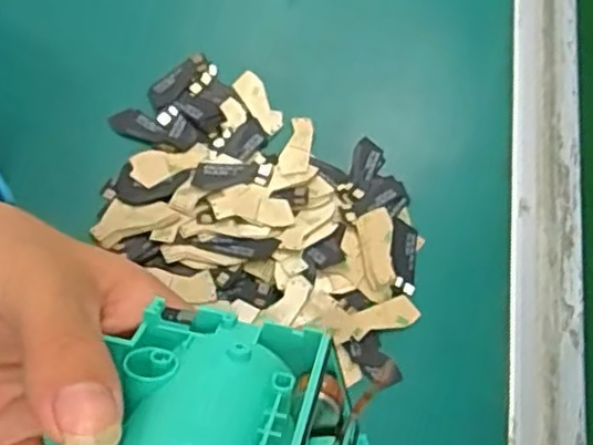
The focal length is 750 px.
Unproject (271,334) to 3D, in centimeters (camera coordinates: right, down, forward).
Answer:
(-0.7, 3.3, 22.0)

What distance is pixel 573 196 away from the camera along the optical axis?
383mm

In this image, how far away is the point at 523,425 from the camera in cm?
33.2

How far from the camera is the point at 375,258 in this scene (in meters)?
0.35

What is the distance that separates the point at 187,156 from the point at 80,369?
0.19 m

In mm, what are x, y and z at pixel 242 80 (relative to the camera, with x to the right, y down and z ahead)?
(-27, -72, 389)

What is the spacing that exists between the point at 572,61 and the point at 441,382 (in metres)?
0.21

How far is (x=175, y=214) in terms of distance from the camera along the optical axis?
0.35 metres

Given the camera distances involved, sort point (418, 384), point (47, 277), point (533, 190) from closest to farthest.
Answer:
point (47, 277), point (418, 384), point (533, 190)

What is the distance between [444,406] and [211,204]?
14.1cm

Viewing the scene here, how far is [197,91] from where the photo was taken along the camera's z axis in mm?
381

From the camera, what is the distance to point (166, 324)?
0.22 m

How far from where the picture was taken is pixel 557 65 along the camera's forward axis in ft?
1.36

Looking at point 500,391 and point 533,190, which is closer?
point 500,391

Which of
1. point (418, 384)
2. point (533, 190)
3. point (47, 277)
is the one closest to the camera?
point (47, 277)

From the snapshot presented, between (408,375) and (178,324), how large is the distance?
149 millimetres

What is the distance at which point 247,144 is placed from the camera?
1.213 ft

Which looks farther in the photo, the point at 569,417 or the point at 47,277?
the point at 569,417

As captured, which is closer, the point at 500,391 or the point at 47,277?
the point at 47,277

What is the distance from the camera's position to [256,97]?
383mm

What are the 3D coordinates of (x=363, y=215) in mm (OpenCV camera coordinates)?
(32, -3, 356)

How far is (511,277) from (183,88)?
188 millimetres

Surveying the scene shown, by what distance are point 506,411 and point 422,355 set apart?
46mm
